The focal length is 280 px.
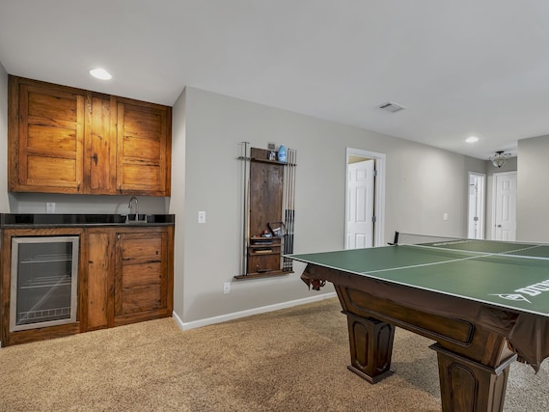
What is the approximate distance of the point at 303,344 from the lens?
2419 mm

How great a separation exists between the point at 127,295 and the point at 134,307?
14cm

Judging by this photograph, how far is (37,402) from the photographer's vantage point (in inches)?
64.9

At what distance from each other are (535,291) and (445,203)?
180 inches

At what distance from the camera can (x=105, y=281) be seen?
8.89ft

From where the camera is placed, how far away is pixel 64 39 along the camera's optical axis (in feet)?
6.48

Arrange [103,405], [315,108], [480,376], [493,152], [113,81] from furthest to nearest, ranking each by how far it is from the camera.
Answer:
1. [493,152]
2. [315,108]
3. [113,81]
4. [103,405]
5. [480,376]

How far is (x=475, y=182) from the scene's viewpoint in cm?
624

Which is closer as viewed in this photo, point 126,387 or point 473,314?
point 473,314

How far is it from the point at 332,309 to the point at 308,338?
87 centimetres

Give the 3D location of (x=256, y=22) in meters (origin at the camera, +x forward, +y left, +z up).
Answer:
(1.84, 0.12, 1.19)

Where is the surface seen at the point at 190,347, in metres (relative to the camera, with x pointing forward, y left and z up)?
(2.36, 0.71, -1.19)

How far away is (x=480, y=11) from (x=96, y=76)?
2929 millimetres

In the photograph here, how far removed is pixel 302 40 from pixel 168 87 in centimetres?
143

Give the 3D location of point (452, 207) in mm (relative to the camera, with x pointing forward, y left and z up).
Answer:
(5388, -3309, -34)

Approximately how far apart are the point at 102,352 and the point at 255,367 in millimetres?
1261

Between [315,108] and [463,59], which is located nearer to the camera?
[463,59]

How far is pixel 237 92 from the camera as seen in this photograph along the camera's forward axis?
9.49 ft

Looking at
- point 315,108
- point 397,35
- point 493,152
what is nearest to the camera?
point 397,35

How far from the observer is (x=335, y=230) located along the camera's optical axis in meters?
3.84

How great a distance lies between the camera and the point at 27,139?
8.26 feet

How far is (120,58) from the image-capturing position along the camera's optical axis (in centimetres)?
222
